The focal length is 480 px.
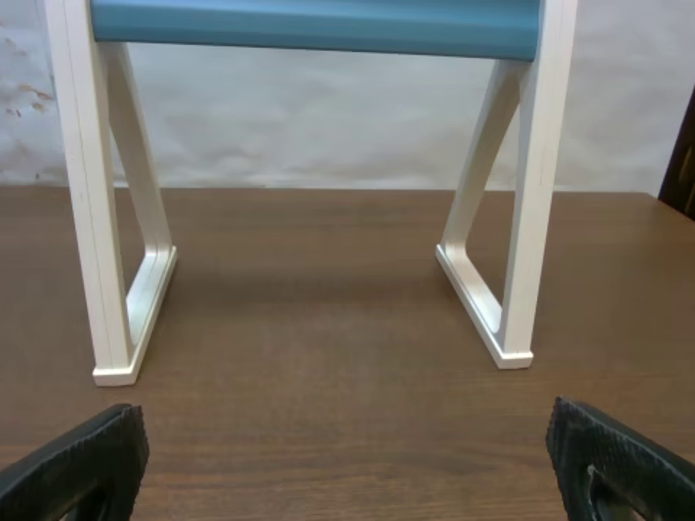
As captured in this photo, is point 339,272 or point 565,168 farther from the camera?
point 565,168

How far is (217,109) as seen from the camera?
574 millimetres

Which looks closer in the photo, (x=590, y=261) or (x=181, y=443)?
(x=181, y=443)

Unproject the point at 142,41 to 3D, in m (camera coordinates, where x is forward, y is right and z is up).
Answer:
(0.269, -0.116, 0.124)

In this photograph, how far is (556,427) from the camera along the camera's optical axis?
0.099 meters

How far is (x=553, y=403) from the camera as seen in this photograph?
0.331m

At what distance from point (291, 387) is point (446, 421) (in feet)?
0.354

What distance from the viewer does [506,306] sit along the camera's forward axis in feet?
1.140

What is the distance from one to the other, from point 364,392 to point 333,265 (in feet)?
0.542

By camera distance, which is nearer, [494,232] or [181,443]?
[181,443]

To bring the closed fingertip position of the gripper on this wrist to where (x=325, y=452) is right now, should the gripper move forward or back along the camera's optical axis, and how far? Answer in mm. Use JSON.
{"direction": "forward", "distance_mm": 189}

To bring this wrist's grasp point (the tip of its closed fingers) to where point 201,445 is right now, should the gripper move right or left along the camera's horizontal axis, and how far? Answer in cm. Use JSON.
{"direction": "left", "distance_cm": 8.9}

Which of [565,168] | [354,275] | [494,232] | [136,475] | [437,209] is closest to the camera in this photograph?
[136,475]

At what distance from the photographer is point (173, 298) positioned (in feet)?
1.346

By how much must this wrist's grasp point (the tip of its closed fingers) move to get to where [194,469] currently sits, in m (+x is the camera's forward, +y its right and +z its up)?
(0.174, -0.089, -0.090)

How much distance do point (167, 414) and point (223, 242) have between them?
22.4 cm

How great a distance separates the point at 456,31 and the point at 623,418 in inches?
10.95

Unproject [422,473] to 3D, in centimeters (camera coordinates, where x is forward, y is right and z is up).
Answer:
(27.9, 4.4, -12.6)

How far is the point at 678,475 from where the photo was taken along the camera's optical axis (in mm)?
66

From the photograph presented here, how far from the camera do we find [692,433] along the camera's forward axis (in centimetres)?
31.4

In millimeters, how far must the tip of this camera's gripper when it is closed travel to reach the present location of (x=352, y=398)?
236

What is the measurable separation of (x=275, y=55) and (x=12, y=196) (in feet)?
1.148

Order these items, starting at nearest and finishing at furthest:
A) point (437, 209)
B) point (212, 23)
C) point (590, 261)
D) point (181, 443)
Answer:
point (212, 23) → point (181, 443) → point (590, 261) → point (437, 209)

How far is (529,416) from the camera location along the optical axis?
1.051ft

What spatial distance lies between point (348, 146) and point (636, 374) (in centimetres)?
40.9

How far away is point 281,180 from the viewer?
2.047ft

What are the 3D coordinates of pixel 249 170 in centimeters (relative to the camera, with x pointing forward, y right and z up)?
(61.2, -12.5, 11.6)
